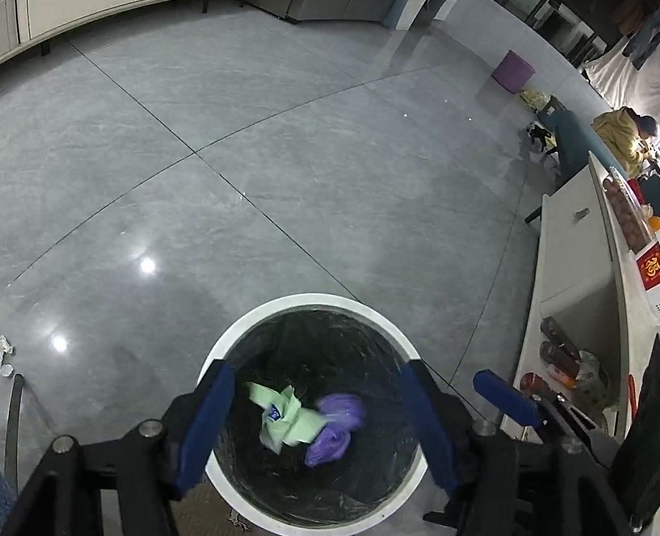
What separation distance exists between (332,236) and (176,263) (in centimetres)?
33.9

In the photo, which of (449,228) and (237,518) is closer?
(237,518)

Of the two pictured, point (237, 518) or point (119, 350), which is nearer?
point (237, 518)

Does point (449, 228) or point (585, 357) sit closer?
point (585, 357)

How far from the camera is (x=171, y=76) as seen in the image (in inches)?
31.57

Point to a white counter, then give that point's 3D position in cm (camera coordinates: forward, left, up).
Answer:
(580, 294), at (56.3, -56.5, -5.2)

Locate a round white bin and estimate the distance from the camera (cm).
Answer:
[239,330], 28.0 cm

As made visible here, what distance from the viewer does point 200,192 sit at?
645 millimetres

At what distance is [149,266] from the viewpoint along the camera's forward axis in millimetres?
530

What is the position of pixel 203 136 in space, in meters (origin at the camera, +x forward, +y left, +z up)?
(0.723, 0.315, 0.335)

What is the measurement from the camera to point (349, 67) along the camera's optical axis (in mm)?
1200

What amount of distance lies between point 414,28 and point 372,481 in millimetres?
3055

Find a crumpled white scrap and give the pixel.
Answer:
(2, 350)

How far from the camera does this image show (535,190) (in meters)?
1.36

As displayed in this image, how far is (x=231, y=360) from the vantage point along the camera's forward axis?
0.948 feet

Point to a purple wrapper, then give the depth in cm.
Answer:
(336, 428), 36.0 cm

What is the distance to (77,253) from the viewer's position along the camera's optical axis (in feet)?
1.58

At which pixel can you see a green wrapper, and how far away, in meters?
[286,420], 0.390 meters

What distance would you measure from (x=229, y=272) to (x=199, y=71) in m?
0.75

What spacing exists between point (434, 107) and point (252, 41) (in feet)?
2.80

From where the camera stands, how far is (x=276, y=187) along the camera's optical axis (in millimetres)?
725

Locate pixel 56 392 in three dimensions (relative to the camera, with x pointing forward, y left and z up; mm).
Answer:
(361, 453, -203)
